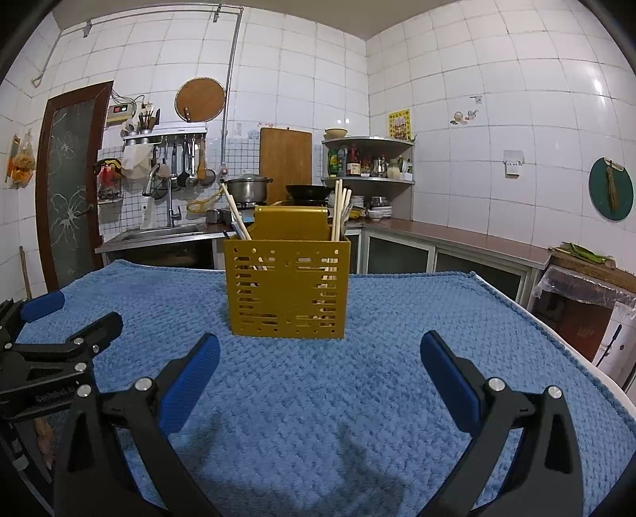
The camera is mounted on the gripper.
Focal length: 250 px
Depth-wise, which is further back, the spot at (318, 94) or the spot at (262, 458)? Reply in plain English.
Looks like the spot at (318, 94).
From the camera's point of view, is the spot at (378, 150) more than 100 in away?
No.
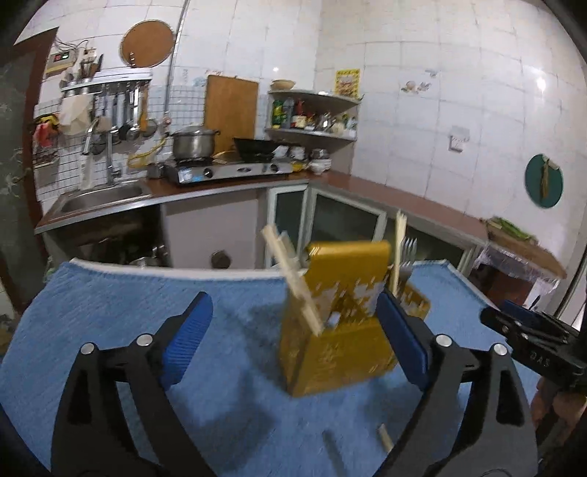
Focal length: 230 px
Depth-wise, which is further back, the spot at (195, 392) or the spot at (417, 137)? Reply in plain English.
Looks like the spot at (417, 137).
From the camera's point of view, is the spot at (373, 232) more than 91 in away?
No.
